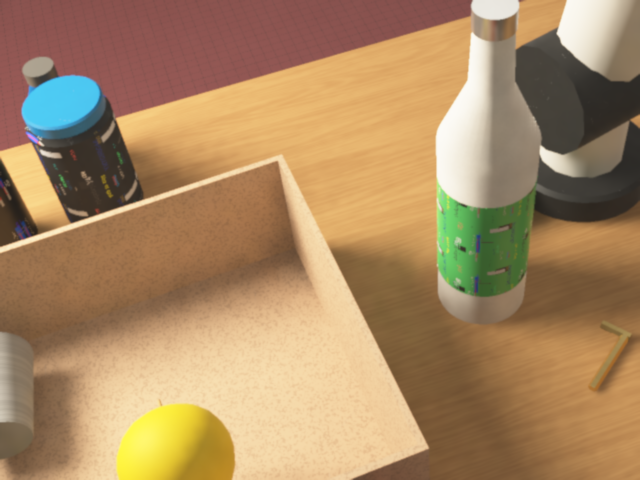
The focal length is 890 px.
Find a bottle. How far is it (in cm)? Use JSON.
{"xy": [486, 177], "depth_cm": 63.6}
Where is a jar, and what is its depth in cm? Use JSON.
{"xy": [81, 147], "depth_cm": 80.2}
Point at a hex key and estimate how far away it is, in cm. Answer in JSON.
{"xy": [611, 355], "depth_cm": 73.3}
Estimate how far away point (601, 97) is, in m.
0.728
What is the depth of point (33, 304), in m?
0.780
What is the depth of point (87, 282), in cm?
78.4
